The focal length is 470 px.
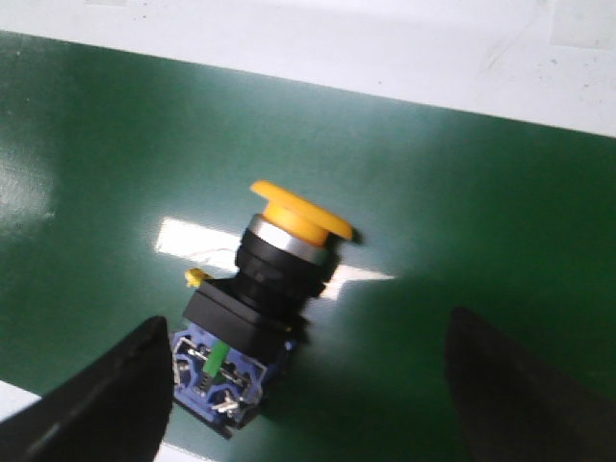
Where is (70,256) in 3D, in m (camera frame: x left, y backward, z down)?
(0.098, -0.199, 0.015)

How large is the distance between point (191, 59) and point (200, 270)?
0.305 ft

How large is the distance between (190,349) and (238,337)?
20 millimetres

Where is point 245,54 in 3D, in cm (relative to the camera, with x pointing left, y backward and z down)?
(2.5, -20.4, -7.1)

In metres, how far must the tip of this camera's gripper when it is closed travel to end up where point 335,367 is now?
0.06

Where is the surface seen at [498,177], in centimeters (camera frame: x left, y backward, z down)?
(-7.0, -17.2, -1.5)

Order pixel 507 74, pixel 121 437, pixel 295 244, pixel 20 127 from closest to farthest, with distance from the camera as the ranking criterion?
pixel 121 437 → pixel 295 244 → pixel 507 74 → pixel 20 127

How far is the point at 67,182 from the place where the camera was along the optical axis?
20.5 cm

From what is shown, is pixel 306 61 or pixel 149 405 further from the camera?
pixel 306 61

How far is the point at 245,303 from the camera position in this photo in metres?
0.16

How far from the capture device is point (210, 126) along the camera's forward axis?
19.7cm

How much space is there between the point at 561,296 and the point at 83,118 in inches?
7.97

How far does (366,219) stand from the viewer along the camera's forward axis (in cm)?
17.9

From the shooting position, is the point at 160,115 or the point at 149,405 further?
the point at 160,115

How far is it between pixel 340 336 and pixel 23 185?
152mm

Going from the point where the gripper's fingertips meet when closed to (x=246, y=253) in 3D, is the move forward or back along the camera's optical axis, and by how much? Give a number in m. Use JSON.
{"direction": "forward", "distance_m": 0.047}

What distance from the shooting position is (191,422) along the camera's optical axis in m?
0.18

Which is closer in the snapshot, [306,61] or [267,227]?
[267,227]

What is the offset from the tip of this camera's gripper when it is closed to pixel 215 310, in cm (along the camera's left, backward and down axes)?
(3.2, -3.8, -0.2)

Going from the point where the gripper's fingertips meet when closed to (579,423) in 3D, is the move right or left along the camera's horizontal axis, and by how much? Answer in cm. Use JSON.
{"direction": "right", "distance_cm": 3.6}

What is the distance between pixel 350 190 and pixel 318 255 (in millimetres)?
31

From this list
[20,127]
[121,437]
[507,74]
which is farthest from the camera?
[20,127]

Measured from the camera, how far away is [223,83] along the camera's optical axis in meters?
0.20

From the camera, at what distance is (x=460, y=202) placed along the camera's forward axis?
17.3 cm

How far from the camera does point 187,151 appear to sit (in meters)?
0.20

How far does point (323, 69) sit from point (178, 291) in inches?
4.23

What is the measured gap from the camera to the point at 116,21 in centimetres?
21.9
